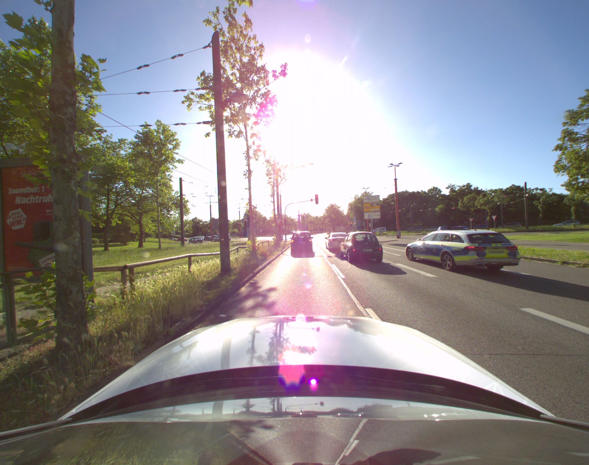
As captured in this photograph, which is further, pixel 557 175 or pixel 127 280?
pixel 557 175

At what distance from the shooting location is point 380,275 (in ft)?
24.5

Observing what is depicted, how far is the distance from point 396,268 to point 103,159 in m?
9.30

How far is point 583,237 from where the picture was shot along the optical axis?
1791 cm

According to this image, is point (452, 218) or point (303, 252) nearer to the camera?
point (303, 252)

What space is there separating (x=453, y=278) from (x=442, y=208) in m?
82.0

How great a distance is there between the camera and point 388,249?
17350 millimetres

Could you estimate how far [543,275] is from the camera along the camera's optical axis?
679cm

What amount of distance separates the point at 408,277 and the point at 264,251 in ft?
29.1

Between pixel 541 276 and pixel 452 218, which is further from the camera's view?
pixel 452 218

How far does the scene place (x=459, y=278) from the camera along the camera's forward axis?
6830 millimetres

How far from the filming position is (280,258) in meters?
12.9

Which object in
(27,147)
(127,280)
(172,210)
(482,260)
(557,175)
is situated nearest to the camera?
(27,147)

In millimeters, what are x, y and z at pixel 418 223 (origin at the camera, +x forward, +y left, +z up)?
(72788, -39719, 2603)

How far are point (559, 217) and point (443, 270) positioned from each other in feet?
271

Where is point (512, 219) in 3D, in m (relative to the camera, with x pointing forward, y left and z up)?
(61.69, -59.94, 3.12)

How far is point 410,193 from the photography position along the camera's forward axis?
7246 centimetres

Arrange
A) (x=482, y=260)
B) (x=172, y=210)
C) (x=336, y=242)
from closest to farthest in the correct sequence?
1. (x=482, y=260)
2. (x=336, y=242)
3. (x=172, y=210)

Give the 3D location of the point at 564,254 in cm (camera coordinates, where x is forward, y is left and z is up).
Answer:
(999, -1207, -104)

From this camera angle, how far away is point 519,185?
59.5 metres

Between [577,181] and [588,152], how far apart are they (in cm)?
204

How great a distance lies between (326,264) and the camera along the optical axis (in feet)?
34.0

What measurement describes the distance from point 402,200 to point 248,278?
75511 mm
